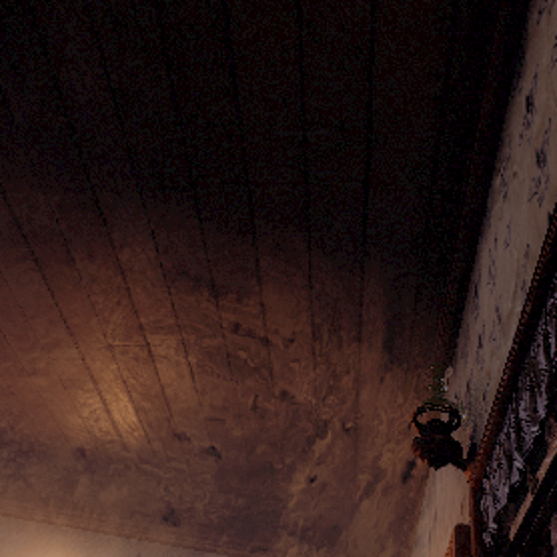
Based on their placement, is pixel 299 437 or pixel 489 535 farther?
pixel 299 437

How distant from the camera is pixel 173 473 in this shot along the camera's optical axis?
6689 mm

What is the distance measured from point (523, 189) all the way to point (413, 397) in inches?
109

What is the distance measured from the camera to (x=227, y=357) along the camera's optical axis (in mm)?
4990

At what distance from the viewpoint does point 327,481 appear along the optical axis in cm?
625

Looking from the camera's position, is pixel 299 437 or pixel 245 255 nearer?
pixel 245 255

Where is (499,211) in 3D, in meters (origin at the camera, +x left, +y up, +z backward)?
(-0.94, 0.28, -3.01)

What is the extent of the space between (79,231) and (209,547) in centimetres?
501

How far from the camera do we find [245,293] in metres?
4.41

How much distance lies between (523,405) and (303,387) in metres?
3.21

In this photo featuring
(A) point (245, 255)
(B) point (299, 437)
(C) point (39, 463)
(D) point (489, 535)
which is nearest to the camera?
(D) point (489, 535)

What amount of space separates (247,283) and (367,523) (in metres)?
3.69

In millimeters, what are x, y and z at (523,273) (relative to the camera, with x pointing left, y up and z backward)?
(-848, 10, -2451)

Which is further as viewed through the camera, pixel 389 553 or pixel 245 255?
pixel 389 553

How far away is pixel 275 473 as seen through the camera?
630 centimetres

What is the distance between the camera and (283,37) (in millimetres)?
3061

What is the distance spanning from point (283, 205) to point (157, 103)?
0.94 m

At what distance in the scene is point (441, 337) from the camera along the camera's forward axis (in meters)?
4.18

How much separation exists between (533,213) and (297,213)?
1.67 metres

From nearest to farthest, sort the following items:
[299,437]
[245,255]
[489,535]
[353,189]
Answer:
[489,535] → [353,189] → [245,255] → [299,437]

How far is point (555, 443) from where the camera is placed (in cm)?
171

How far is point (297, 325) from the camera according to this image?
15.0ft

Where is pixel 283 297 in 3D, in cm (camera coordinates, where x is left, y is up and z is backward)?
(-1, -14, -439)
